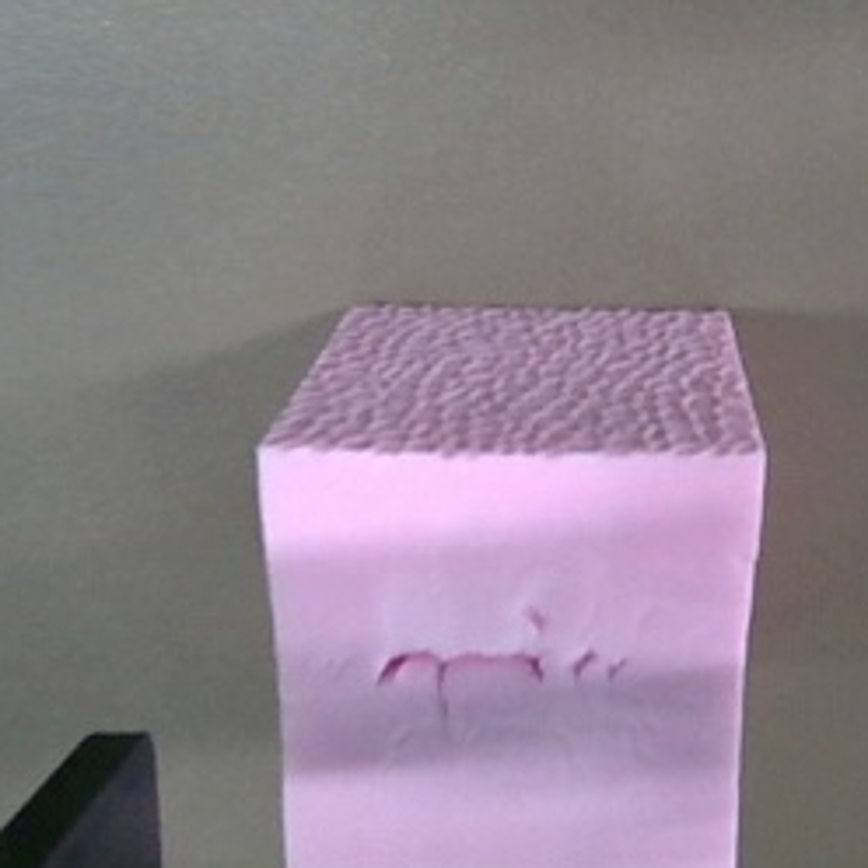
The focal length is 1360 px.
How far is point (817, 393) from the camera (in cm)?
22.5
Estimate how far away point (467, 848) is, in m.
0.178
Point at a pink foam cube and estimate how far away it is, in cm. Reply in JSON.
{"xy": [512, 589], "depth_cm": 16.8}
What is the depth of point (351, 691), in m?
0.172
